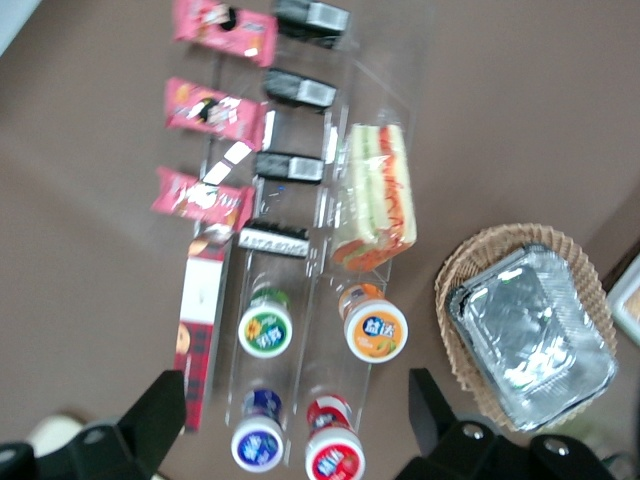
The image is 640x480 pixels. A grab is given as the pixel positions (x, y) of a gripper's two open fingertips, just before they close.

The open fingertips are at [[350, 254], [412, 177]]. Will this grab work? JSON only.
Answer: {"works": false, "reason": "slips"}

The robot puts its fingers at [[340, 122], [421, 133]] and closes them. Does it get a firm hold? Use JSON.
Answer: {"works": false, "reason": "off_balance"}

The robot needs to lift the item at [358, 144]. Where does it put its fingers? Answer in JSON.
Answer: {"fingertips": [[334, 212], [425, 215]]}

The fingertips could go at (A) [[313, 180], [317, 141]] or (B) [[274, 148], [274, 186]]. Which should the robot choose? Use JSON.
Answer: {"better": "B", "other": "finger_hits_object"}

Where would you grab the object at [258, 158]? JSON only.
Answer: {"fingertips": [[288, 192], [292, 145]]}

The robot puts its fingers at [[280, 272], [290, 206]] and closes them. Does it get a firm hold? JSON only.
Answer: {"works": true}

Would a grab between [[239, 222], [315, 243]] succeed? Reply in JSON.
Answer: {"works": false, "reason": "blocked"}

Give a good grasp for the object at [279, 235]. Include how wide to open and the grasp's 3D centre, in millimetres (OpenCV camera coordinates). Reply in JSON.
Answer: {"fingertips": [[271, 260], [280, 214]], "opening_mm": 54, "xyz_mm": [-55, -3, 437]}

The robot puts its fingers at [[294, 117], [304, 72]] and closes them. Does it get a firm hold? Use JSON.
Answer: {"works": true}

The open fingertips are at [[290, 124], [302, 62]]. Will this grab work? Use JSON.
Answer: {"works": true}

